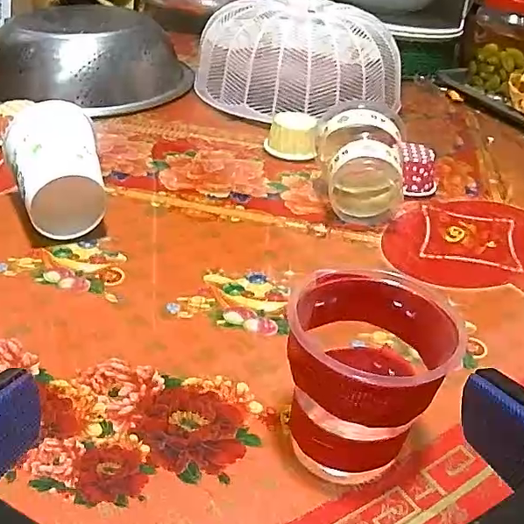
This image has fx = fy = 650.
Operator: If this camera image were flipped horizontally once, which side of the red translucent cup at (369, 376) would the steel colander be on: left or right?
Robot: right
Operator: A horizontal line sweeps up the photo from the bottom edge. Which of the steel colander or the white paper cup at (58, 170) does it touch first?
Robot: the white paper cup
Operator: If the red translucent cup at (369, 376) were shoved sideways into the steel colander, which side of the red translucent cup at (369, 376) would take the hit, right or left, as the camera sees it?
Robot: left
Operator: Applying a synthetic depth-of-field filter focused right near the lens, which would lose less detail, the steel colander or the white paper cup at (58, 170)?
Robot: the white paper cup
Operator: Moving straight from the camera at a steady speed, which of the white paper cup at (58, 170) or the steel colander would be reached sooner?
Robot: the white paper cup
